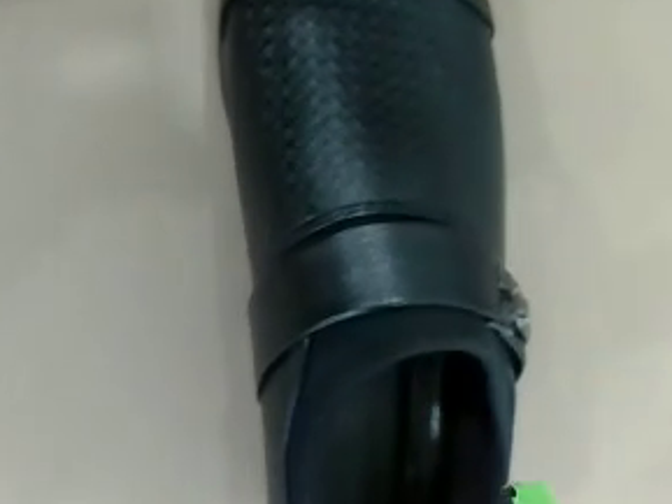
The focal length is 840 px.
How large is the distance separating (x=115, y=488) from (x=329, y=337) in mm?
142

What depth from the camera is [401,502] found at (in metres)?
0.25

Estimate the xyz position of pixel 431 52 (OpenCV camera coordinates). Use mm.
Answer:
(28, -57, 236)

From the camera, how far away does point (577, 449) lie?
34.4 centimetres

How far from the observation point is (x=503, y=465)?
23.7 centimetres

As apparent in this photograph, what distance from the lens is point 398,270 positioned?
0.20m

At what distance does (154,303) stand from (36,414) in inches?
2.37

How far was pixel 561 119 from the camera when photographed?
0.989 feet

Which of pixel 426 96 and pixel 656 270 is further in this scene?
pixel 656 270

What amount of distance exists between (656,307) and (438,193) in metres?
0.16

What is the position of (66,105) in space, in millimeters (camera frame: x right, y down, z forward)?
(-85, -48, 258)

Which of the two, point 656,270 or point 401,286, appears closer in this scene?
point 401,286

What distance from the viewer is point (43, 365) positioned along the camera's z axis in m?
0.28

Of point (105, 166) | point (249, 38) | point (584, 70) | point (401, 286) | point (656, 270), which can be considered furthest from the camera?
point (656, 270)

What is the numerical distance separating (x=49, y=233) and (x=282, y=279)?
96 millimetres

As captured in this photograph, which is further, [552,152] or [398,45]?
[552,152]

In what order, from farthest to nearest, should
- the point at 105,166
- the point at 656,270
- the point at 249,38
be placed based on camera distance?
the point at 656,270
the point at 105,166
the point at 249,38

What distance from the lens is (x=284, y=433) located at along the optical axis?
0.22 m

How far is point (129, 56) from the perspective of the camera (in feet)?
0.85

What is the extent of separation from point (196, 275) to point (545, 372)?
0.473ft

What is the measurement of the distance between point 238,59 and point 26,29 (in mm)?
74

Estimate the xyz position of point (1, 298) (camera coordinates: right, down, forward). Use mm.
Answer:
(-113, 16, 270)

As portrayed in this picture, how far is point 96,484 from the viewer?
297 mm
